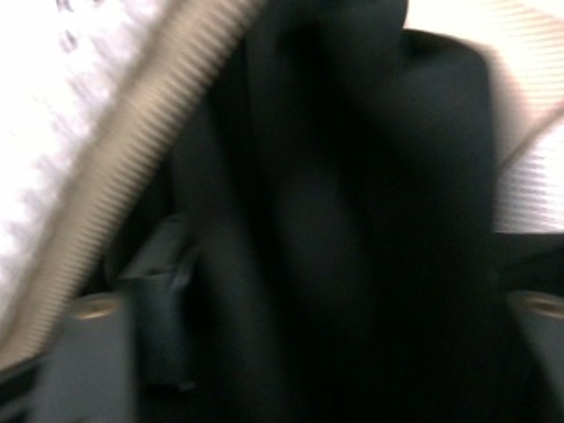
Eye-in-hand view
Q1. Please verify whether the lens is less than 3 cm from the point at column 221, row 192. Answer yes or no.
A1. no

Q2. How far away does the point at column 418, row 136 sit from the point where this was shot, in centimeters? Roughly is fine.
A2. Somewhere near 8 cm.

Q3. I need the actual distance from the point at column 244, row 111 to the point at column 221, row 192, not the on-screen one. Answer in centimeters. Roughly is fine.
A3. My estimate is 2 cm.

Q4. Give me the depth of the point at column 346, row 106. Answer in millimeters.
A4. Somewhere near 81 mm.

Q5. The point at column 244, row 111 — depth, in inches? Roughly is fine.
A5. 3 in.

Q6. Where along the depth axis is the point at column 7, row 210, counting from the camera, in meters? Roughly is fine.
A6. 0.10 m, roughly.

